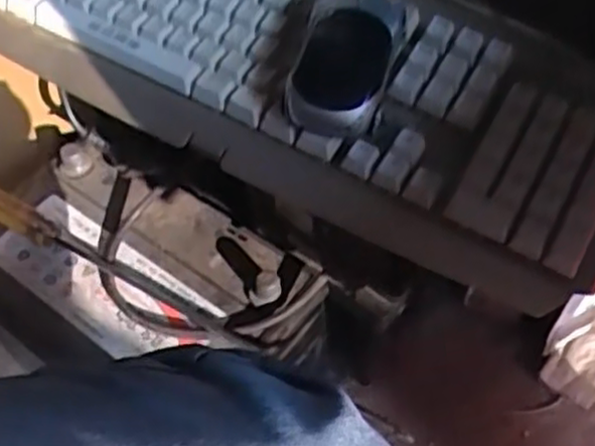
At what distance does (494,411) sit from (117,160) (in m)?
0.408

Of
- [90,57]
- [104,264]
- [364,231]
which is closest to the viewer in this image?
[364,231]

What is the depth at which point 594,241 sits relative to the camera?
0.397 meters

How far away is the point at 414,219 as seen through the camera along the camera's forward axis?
1.351ft

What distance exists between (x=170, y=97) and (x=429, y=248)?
18.9 centimetres

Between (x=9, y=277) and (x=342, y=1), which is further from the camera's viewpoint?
(x=9, y=277)

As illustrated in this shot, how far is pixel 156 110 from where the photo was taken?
0.468 m

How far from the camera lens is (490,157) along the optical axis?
41.7cm

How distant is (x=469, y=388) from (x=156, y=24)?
0.444m

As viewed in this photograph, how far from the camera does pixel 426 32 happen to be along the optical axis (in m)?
0.452

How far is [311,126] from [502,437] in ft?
1.329

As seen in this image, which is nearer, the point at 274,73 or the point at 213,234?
the point at 274,73

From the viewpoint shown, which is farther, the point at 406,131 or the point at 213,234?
the point at 213,234

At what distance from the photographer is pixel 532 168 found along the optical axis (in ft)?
1.352

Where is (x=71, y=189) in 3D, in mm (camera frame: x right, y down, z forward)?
(-188, -28, 626)

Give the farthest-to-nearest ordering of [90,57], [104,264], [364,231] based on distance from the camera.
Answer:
1. [104,264]
2. [90,57]
3. [364,231]

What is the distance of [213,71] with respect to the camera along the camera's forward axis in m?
0.461

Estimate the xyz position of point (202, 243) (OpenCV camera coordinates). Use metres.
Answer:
(-0.073, 0.015, 0.581)

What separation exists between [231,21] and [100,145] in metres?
0.190

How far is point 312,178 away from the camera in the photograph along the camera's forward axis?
43.2 centimetres

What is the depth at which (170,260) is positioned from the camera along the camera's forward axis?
1.880ft

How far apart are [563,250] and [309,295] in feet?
0.662

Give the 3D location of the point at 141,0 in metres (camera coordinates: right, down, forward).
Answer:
(-0.104, -0.149, 0.496)
